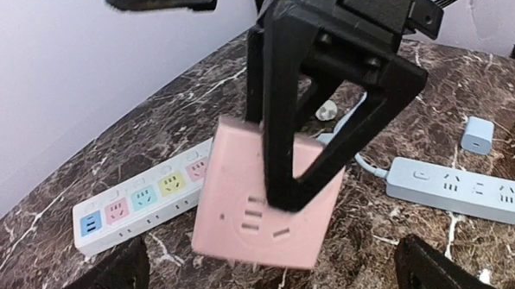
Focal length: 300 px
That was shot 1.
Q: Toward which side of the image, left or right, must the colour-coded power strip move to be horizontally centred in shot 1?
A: Right
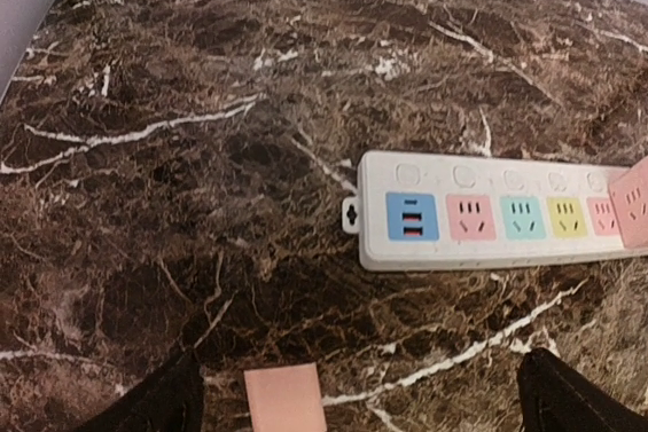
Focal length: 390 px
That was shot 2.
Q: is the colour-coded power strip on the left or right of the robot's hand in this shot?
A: Right
